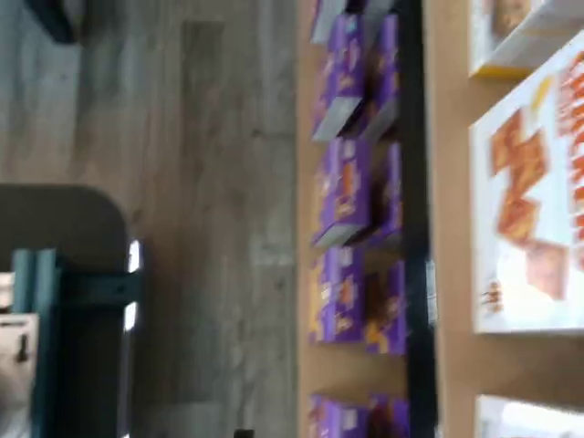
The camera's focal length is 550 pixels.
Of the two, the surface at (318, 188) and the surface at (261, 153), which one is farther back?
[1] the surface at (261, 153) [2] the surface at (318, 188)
1
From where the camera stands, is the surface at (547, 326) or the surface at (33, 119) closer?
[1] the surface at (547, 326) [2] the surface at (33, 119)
1
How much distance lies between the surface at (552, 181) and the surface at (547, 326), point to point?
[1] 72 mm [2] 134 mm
1
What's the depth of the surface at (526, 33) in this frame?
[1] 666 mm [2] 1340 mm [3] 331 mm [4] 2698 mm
3
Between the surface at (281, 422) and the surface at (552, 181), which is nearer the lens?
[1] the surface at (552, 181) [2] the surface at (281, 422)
1
